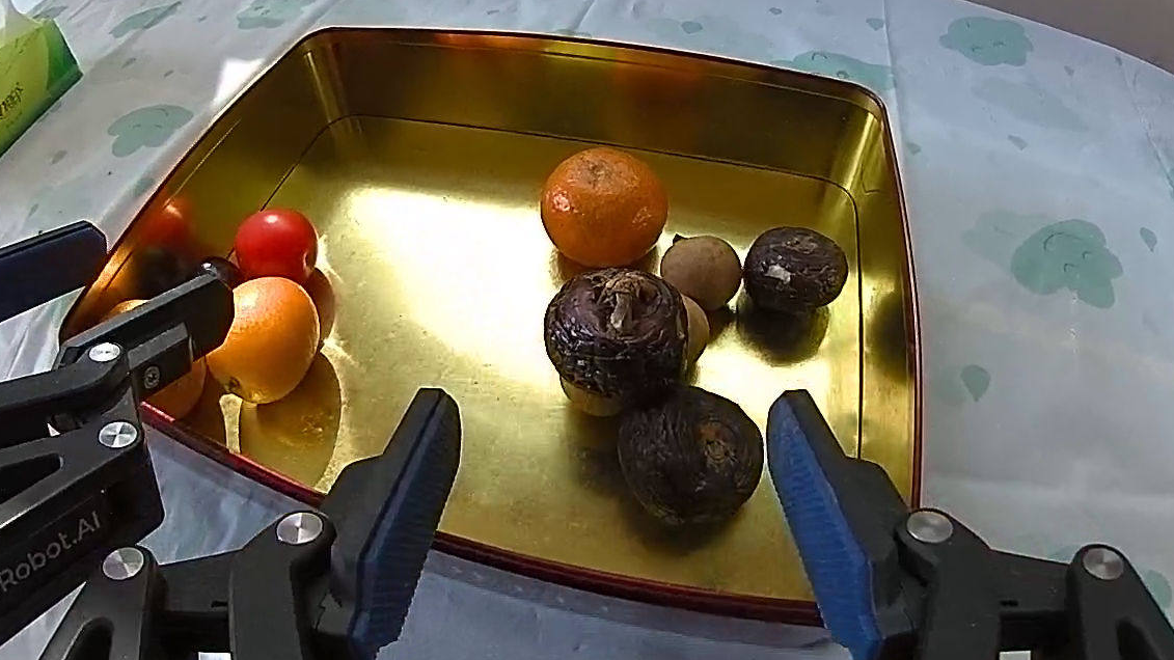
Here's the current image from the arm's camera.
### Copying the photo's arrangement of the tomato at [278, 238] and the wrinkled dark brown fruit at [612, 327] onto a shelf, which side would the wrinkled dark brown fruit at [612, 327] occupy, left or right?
right

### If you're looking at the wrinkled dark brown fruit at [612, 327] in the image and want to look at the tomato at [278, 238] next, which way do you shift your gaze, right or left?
left

